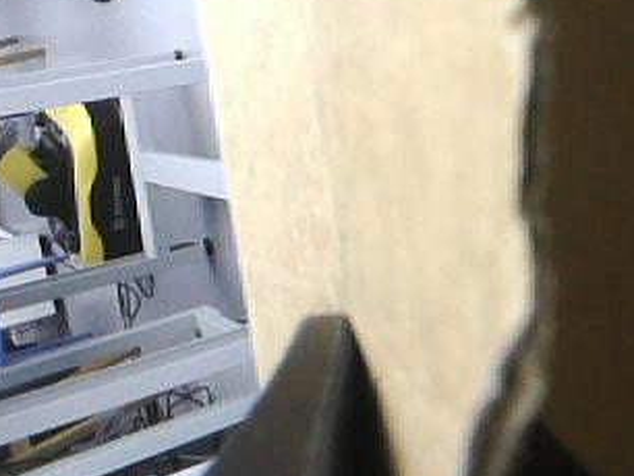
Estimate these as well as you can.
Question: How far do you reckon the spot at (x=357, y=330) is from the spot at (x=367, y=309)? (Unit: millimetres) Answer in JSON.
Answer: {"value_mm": 4}

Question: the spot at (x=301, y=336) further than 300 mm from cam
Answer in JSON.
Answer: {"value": false}

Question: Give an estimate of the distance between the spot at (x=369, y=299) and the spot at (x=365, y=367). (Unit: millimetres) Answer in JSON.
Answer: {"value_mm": 8}

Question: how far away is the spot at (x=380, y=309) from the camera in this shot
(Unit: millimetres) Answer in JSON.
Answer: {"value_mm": 94}

